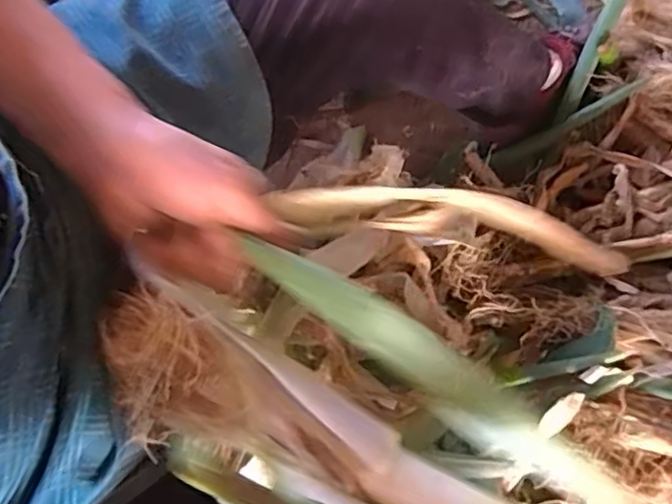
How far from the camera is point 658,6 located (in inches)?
30.34

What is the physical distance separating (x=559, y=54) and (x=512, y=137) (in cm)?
11.2

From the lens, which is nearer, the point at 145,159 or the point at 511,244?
the point at 145,159

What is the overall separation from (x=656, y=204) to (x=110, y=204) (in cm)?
58.4

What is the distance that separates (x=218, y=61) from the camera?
44.4 cm

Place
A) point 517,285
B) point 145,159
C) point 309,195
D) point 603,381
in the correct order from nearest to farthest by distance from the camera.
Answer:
1. point 145,159
2. point 309,195
3. point 603,381
4. point 517,285

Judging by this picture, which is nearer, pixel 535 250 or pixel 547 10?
pixel 535 250

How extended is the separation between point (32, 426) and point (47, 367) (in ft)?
0.096

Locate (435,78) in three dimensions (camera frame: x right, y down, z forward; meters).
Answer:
(0.096, -0.166, 0.623)

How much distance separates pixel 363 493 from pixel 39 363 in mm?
176

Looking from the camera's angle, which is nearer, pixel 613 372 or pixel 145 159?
pixel 145 159

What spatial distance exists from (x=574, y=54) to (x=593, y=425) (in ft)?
1.494

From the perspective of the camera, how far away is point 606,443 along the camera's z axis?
53.5 centimetres

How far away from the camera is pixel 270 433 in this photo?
0.336m

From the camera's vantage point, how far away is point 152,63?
432mm

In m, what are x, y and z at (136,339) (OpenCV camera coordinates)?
(-0.097, 0.043, 0.321)

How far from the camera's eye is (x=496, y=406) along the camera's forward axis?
387 millimetres

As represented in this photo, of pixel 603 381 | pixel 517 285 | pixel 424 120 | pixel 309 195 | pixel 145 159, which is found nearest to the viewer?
pixel 145 159

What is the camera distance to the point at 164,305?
327mm

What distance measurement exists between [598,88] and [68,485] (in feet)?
2.268

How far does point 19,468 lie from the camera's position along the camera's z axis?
324 mm

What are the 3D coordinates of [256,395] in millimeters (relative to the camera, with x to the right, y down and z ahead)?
(-40, 73, 332)

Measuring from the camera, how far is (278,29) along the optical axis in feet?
1.555
